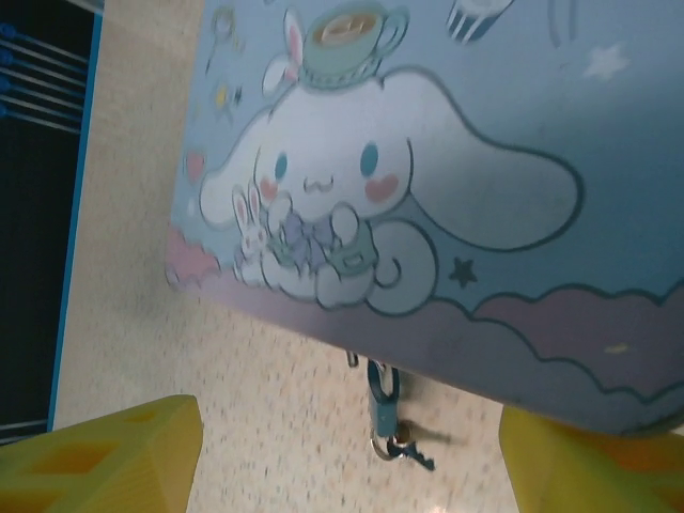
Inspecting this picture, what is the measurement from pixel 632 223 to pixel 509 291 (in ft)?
0.067

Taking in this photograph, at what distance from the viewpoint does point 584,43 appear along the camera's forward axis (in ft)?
0.217

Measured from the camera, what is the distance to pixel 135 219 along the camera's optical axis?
0.411 metres

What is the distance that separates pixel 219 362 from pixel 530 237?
0.809ft

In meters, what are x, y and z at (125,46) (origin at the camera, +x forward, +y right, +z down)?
(0.489, -0.257, -0.253)

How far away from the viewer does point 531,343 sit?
0.068 metres

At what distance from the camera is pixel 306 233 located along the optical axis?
11.0cm

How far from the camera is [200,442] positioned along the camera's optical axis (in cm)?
9.5

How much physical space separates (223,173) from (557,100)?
4.23 inches

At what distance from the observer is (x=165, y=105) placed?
38.7 centimetres

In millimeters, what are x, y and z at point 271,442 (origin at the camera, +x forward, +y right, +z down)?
(231, -40, 101)

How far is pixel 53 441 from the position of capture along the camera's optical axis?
7.1 centimetres

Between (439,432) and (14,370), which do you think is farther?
(14,370)

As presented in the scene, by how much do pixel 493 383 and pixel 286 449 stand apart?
0.583 feet

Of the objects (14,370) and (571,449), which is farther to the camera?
(14,370)

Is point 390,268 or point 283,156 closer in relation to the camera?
point 390,268

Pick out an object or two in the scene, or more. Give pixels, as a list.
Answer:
- padlock [381, 401]

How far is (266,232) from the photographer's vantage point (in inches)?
4.82
